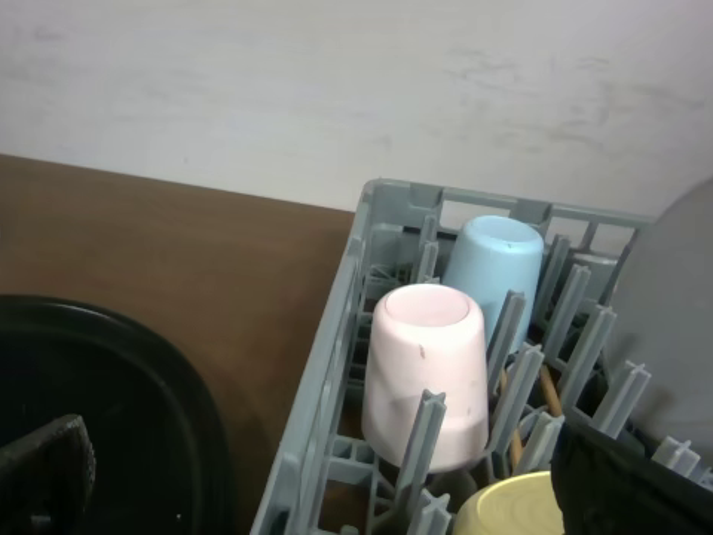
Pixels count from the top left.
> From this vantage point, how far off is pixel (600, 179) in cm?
57.8 centimeters
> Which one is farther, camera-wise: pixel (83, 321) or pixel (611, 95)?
Pixel (611, 95)
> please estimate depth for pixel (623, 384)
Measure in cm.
27.5 centimeters
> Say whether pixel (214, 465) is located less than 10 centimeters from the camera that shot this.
No
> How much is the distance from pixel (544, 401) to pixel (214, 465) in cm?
22.4 centimeters
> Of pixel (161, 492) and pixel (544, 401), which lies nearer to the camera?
Pixel (161, 492)
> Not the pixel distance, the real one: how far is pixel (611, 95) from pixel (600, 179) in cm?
9.3 centimeters
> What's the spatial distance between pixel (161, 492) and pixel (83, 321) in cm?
16.1 centimeters
